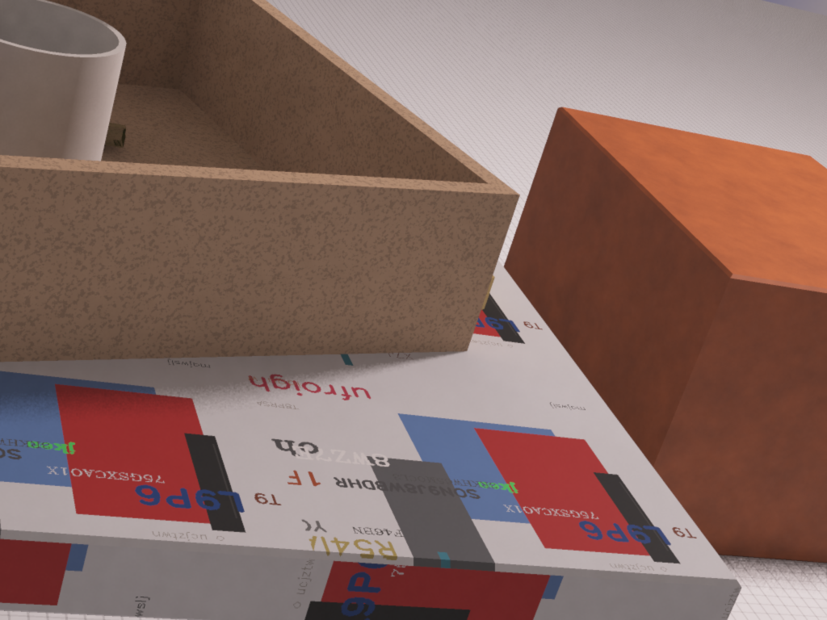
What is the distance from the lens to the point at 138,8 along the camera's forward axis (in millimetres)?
823

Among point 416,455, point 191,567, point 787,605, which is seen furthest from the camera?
point 787,605

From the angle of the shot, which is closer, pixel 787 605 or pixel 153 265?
pixel 153 265

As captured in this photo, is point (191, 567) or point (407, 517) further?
point (407, 517)

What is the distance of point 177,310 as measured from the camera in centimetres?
56.9

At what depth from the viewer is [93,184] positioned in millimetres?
524

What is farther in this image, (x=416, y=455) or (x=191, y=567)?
(x=416, y=455)

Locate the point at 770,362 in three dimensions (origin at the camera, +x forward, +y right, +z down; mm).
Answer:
(1781, 417, 61)

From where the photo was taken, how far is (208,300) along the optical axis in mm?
575

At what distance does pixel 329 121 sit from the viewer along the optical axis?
0.733 metres

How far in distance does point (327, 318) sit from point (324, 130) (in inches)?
6.13

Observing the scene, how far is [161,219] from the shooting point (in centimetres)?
54.6

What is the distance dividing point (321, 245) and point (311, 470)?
9.8 centimetres

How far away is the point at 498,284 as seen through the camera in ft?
2.434

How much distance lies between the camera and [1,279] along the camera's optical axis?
524mm

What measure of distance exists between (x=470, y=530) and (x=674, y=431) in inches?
51.01

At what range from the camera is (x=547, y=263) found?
2.127 metres

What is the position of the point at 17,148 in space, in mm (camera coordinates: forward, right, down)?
(609, -158, -65)

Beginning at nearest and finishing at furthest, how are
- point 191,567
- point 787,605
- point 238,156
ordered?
point 191,567, point 238,156, point 787,605

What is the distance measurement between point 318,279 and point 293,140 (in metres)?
0.179

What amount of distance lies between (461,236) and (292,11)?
10.536 feet

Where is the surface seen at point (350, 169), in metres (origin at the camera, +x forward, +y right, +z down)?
(0.718, -0.029, -0.066)

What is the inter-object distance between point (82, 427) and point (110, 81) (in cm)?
17.2
